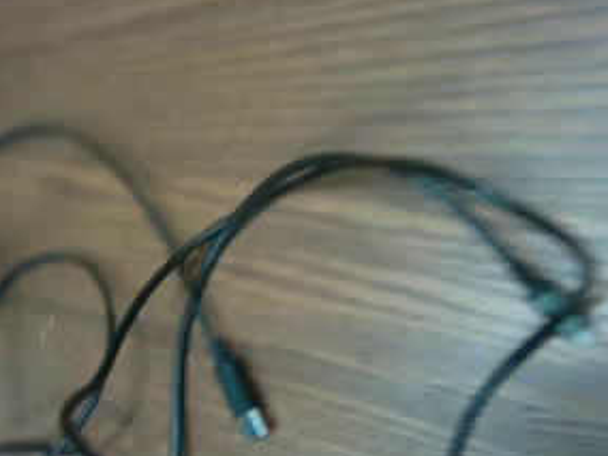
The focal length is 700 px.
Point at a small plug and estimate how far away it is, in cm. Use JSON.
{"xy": [236, 382], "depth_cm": 31.2}
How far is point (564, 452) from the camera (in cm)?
25.9
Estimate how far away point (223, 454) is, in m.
0.323
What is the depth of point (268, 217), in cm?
31.6
